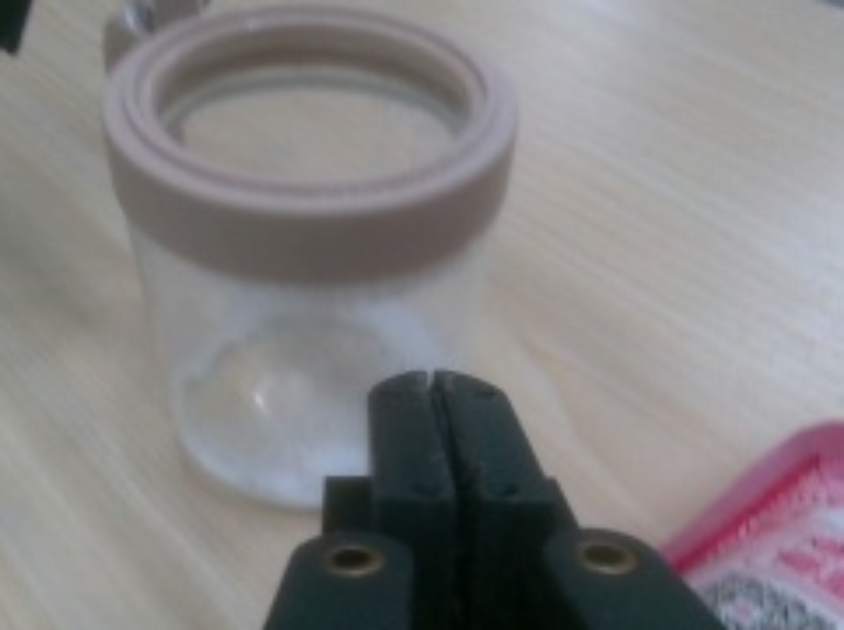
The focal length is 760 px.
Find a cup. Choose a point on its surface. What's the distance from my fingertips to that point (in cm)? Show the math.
Where the fingertips would meet: pixel (419, 425), depth ≈ 11.2 cm
Cup: pixel (313, 127), depth ≈ 30.4 cm
Ahead = object depth − fingertip depth = 30.4 − 11.2 = 19.2 cm
Right of the fingertips ≈ -2.7 cm
Down from the fingertips ≈ -10.8 cm
Distance = √(ahead² + right² + down²) = √(19.2² + (-2.7)² + (-10.8)²) = 22.2 cm
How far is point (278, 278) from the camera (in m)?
0.132
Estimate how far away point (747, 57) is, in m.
0.363
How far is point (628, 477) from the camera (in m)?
0.201
